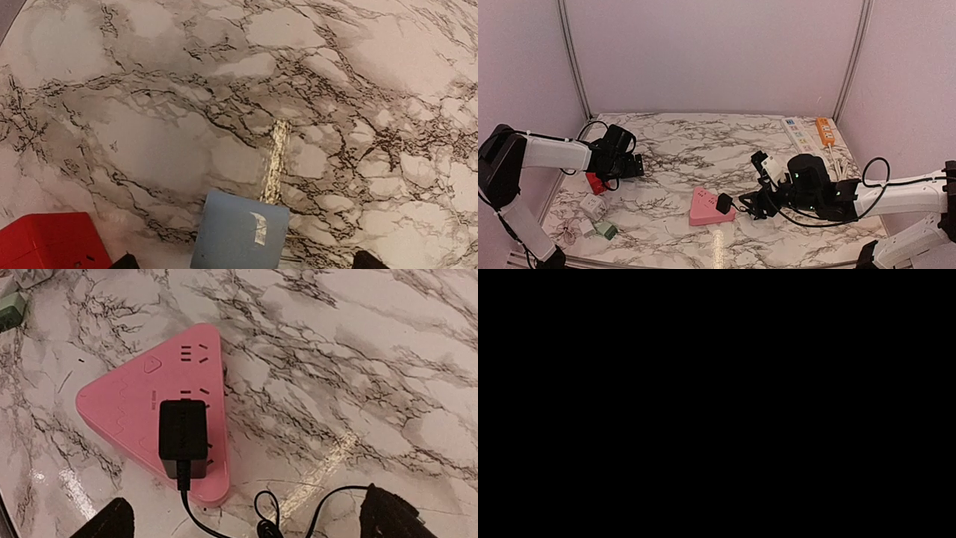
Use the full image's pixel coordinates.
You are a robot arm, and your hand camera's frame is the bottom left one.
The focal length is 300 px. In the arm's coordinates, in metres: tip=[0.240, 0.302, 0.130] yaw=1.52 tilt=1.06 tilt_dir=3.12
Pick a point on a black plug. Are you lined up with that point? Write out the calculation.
Black plug: pixel (183, 428)
Going straight down, the gripper lands at: (252, 531)
Gap right in the image ≈ -0.034 m
Gap up in the image ≈ 0.050 m
Image right, in the arm's axes = (cos(yaw), sin(yaw)) = (cos(1.52), sin(1.52)) = (0.051, 0.999)
Image up, in the arm's axes = (-sin(yaw), cos(yaw)) = (-0.999, 0.051)
Move = gap right × image right + gap up × image up = -0.034 × (0.051, 0.999) + 0.050 × (-0.999, 0.051) = (-0.052, -0.031) m
New position = tip + move = (0.240, 0.302) + (-0.052, -0.031) = (0.188, 0.271) m
Length of the move = √((-0.052)² + (-0.031)²) = 0.061 m
Lined up (within 0.02 m)? 0.061 ≥ 0.02, so no
